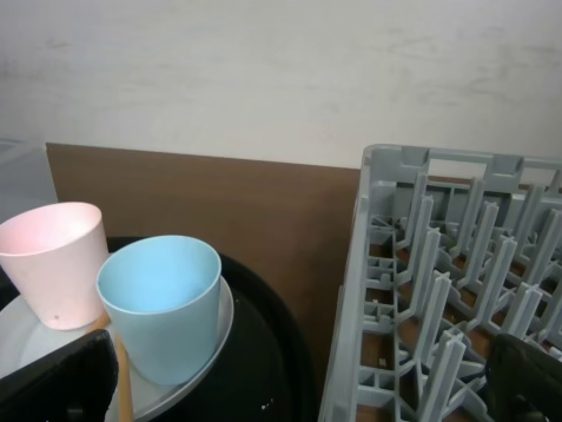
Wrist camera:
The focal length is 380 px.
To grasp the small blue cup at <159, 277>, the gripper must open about 2.5 in.
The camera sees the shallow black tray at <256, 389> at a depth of 10.6 in.
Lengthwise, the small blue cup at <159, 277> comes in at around 3.7 in.
